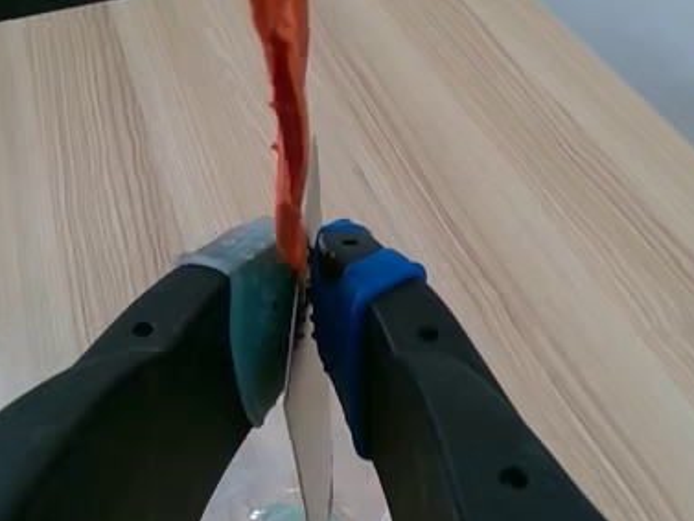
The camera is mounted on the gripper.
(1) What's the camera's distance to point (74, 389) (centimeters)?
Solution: roughly 7.7 cm
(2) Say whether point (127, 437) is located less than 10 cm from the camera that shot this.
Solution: yes
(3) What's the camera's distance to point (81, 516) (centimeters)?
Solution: roughly 7.2 cm
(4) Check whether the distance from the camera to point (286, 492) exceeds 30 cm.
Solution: yes
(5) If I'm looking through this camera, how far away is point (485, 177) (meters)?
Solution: roughly 0.553 m
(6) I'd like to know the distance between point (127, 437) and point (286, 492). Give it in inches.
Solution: roughly 13.2 in
